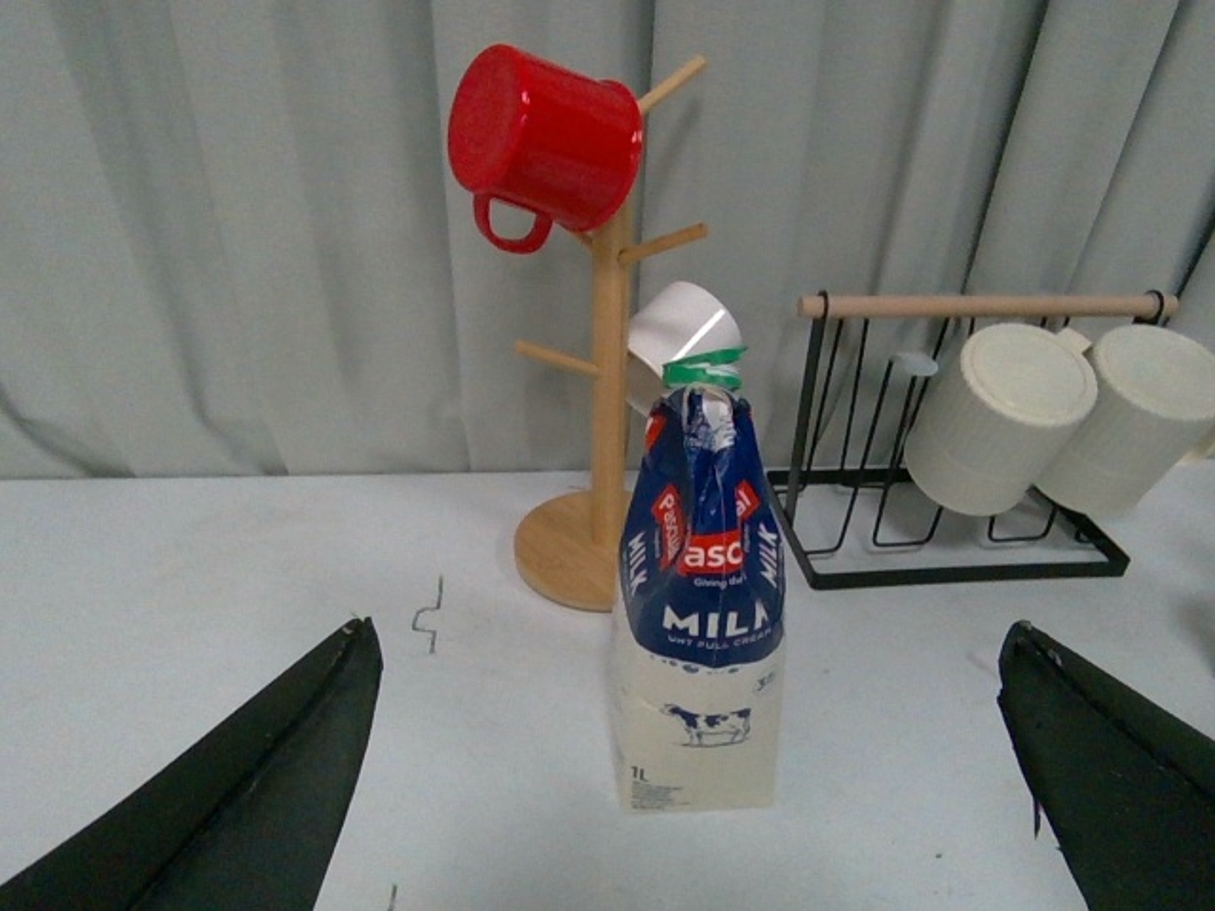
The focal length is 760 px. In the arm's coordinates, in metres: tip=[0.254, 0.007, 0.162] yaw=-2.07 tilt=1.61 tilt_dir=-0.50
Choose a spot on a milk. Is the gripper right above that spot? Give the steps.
Milk: at (697, 627)
Going straight down, the gripper lands: below the picture
Gap right in the picture ~ 0.030 m
Gap up in the picture ~ 0.138 m
Picture right, in the arm's axes = (cos(yaw), sin(yaw)) = (cos(-2.07), sin(-2.07)) = (-0.479, -0.878)
Picture up, in the arm's axes = (-sin(yaw), cos(yaw)) = (0.878, -0.479)
Move = gap right * picture right + gap up * picture up = 0.030 * (-0.479, -0.878) + 0.138 * (0.878, -0.479) = (0.107, -0.092) m
Goal = tip + move = (0.254, 0.007) + (0.107, -0.092) = (0.361, -0.085) m
Length of the move = sqrt(0.107**2 + (-0.092)**2) = 0.141 m
Lined up (within 0.02 m)? 0.141 >= 0.02, so no
